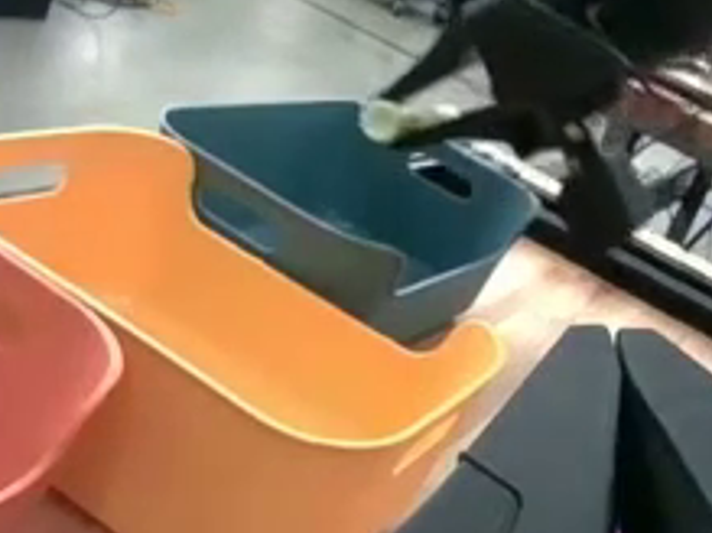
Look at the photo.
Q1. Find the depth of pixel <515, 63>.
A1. around 42.3 cm

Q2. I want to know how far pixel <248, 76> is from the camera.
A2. around 399.9 cm

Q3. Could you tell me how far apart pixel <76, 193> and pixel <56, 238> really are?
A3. around 2.0 cm

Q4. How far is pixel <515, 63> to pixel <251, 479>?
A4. around 20.0 cm

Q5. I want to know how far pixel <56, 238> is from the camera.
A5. around 46.4 cm

